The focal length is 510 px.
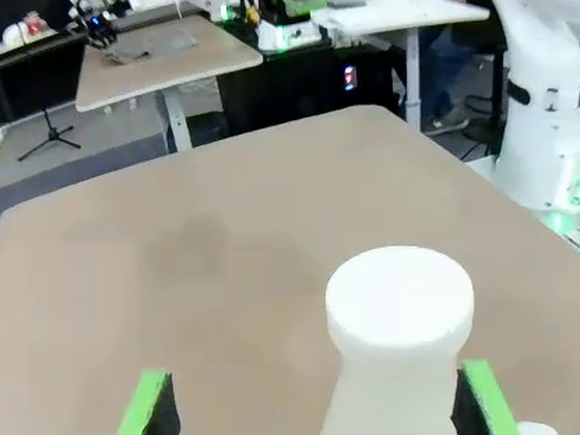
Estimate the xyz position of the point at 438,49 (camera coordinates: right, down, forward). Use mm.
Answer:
(640, -738, 2069)

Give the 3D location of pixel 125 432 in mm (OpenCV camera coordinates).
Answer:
(-40, 51, 108)

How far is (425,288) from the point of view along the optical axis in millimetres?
168

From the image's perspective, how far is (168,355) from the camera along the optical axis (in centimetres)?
38.2

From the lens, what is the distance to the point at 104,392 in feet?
1.169

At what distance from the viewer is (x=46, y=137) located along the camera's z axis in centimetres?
342.0

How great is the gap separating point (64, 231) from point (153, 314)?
0.738 feet

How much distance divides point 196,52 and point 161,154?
46.66 inches

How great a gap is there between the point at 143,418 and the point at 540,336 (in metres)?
0.322

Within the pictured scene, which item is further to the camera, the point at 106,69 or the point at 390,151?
the point at 106,69

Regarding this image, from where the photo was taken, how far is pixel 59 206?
64.0cm

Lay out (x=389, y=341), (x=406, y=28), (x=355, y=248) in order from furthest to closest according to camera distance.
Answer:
(x=406, y=28)
(x=355, y=248)
(x=389, y=341)

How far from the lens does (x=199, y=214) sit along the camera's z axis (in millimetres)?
559

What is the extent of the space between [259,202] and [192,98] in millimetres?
2654

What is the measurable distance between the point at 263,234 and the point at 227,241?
1.47 inches

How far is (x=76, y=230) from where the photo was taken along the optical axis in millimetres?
573

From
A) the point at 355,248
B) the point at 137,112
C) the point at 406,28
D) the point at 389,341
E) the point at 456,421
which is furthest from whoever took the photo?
the point at 137,112

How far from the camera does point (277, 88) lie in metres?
1.770

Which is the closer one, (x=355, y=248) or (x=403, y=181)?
(x=355, y=248)

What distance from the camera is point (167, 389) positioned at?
0.131 metres

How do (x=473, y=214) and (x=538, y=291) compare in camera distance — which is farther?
(x=473, y=214)

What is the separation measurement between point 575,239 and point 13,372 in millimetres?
696

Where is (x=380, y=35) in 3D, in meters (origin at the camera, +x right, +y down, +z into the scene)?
(0.358, -0.732, 1.926)
